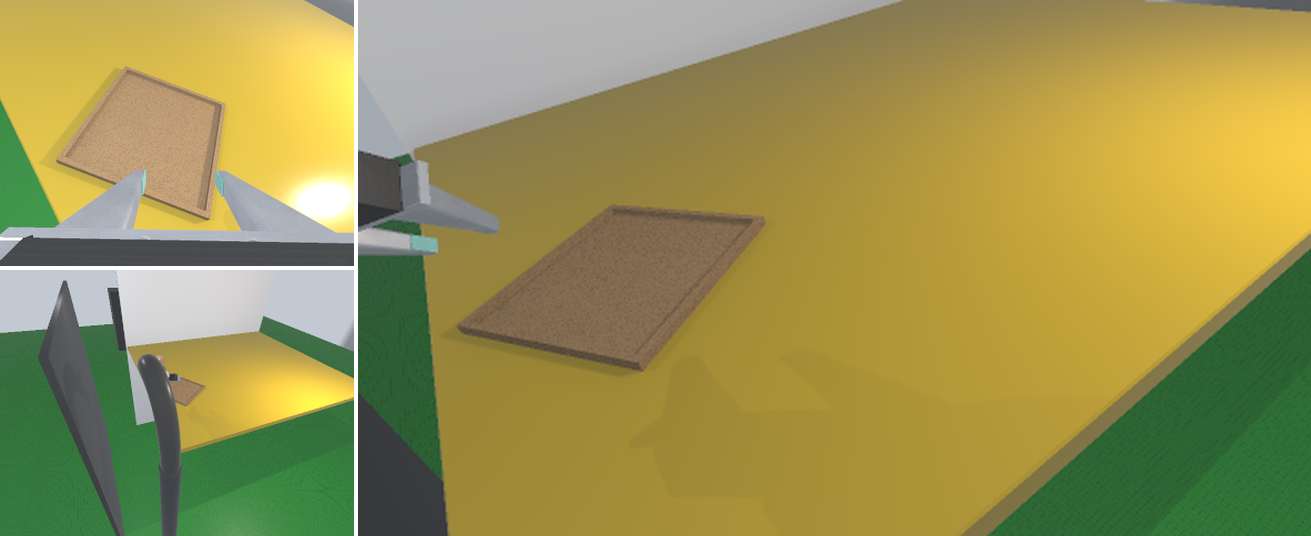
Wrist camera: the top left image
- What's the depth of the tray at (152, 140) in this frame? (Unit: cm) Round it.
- 32 centimeters.
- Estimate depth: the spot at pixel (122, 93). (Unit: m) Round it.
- 0.36 meters.
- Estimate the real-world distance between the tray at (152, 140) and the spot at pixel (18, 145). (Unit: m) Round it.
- 1.24 meters.
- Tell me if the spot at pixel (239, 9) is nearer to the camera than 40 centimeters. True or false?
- False.
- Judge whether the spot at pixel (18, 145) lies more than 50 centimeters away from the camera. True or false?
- True.
